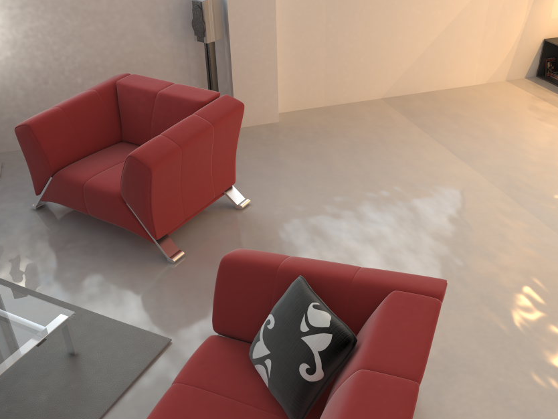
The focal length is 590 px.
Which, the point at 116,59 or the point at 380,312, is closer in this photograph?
the point at 380,312

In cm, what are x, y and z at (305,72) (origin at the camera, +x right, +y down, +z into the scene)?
(24, -124, 542)

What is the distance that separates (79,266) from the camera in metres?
3.57

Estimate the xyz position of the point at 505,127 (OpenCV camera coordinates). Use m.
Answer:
(1.98, -0.72, 5.16)

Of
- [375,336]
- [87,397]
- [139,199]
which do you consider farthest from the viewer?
[139,199]

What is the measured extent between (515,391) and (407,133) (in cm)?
284

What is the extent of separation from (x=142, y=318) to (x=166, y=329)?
169 mm

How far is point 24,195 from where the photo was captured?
4312 millimetres

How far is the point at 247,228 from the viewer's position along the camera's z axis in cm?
388

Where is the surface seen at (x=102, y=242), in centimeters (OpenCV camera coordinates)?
(-111, 21, 378)

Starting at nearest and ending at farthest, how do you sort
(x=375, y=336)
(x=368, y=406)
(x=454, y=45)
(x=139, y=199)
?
(x=368, y=406) < (x=375, y=336) < (x=139, y=199) < (x=454, y=45)

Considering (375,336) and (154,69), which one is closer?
(375,336)

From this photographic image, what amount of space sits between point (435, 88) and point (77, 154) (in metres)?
3.62

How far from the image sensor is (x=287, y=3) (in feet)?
16.6

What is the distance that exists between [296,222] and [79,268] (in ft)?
4.53

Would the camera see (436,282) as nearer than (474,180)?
Yes

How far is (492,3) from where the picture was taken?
5.67 metres

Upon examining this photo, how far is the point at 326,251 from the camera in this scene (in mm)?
3641

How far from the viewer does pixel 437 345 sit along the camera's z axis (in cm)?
293

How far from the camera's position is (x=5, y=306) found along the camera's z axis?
283 cm

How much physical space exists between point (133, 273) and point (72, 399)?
3.10 ft

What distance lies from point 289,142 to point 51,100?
195 cm

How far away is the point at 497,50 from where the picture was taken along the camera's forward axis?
5.95m
